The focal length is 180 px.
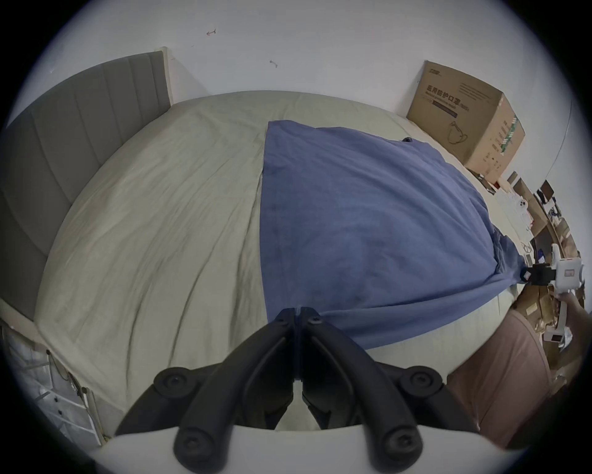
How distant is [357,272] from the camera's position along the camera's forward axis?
0.17m

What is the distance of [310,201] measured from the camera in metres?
0.22

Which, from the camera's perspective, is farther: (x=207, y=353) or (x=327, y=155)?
(x=327, y=155)

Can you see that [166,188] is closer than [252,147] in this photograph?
Yes

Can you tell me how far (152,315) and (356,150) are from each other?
0.41m

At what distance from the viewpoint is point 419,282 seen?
0.556ft

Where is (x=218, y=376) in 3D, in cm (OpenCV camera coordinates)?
(-2.7, 4.8, 4.5)

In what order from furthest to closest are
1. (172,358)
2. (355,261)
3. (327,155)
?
1. (327,155)
2. (355,261)
3. (172,358)

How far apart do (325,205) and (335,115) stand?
1.562 ft

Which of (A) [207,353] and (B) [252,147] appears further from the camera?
(B) [252,147]

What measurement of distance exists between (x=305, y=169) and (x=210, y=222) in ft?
0.53

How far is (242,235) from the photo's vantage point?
187 millimetres

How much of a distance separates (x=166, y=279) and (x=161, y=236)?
0.201ft

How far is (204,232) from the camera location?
7.27 inches

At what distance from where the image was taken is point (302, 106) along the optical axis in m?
0.53

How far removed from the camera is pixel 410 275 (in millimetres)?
175

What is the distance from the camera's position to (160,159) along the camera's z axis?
27.0 cm

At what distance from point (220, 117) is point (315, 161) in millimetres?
371

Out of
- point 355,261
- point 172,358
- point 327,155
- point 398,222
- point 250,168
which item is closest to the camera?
point 172,358

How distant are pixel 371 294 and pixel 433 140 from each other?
100.2cm

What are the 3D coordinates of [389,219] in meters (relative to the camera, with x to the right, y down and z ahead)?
(0.127, -0.025, 0.217)

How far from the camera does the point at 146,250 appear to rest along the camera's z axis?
0.16m

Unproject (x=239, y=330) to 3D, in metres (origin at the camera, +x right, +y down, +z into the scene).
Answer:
(-0.049, 0.079, 0.132)
